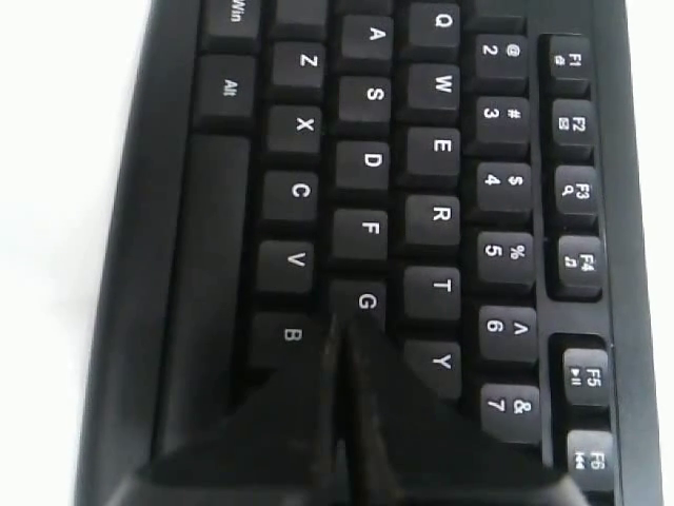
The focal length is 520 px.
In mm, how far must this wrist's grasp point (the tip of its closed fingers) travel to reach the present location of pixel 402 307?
24

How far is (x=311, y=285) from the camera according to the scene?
0.134m

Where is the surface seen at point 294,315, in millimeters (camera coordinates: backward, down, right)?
(-132, 21, -11)

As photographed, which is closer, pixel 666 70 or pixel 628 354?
pixel 628 354

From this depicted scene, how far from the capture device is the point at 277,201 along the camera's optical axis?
13.8 cm

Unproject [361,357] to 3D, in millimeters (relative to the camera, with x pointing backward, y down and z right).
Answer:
(-93, 23, 5)

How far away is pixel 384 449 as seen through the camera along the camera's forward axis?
0.203 ft

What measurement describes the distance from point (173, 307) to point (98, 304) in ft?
0.079

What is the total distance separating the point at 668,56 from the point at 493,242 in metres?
0.100

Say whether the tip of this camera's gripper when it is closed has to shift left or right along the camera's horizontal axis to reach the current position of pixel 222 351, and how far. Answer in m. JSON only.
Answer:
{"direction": "left", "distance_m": 0.030}

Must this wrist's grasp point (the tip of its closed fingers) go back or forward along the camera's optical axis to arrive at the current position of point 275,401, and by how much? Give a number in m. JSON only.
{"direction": "back", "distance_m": 0.042}

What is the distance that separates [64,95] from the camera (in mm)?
161

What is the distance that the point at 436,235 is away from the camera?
13.6 centimetres

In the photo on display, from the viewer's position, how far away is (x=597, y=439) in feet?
0.414

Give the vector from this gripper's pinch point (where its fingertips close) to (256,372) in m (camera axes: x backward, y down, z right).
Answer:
(-0.010, 0.002, -0.021)

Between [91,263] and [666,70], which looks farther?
[666,70]

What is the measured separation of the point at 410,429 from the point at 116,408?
93mm

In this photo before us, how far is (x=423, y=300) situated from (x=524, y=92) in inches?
2.60

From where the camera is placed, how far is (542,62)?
14.7cm

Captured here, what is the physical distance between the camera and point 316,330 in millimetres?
106

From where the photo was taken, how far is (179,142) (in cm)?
14.5

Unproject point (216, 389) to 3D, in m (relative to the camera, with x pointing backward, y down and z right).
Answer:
(-0.129, 0.039, -0.030)

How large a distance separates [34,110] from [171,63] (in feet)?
0.155

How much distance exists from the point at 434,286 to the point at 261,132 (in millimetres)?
63
